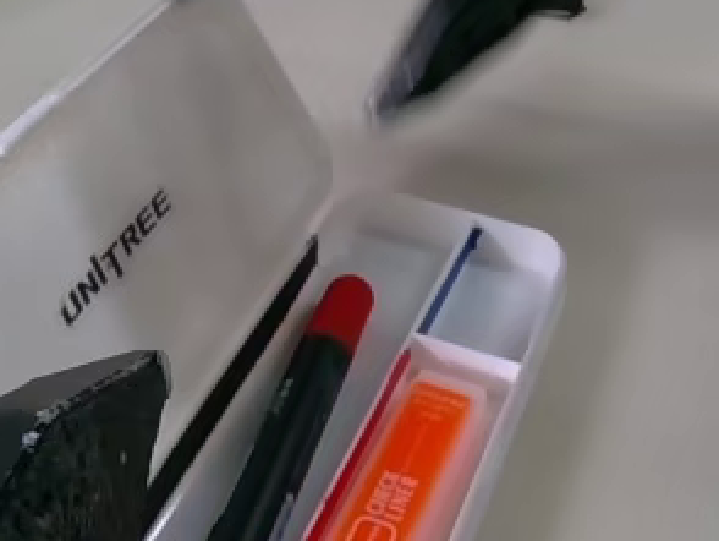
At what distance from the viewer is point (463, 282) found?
1.112 feet

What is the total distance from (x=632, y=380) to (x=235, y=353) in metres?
0.128

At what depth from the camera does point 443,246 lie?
1.140 ft

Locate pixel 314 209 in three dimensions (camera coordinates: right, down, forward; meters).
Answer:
(-0.016, -0.021, 0.345)

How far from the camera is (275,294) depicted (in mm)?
323

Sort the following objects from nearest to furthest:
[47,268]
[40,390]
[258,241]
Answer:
1. [40,390]
2. [47,268]
3. [258,241]

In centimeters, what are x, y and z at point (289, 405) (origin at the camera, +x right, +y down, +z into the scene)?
(-2.0, 4.0, 28.5)

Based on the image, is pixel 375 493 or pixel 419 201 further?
pixel 419 201

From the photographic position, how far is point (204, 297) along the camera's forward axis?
0.988ft

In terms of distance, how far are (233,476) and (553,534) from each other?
3.70 inches

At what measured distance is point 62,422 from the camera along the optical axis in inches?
3.02

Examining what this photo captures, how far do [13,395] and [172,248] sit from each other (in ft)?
0.697

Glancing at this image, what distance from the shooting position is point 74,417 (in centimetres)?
7.9

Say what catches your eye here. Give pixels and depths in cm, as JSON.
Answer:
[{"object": "red marker", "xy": [282, 449], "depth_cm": 27.4}]

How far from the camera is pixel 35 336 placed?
25.2cm

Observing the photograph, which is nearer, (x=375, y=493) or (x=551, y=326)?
(x=375, y=493)

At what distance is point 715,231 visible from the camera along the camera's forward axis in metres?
0.362

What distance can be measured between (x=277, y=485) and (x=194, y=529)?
26 mm
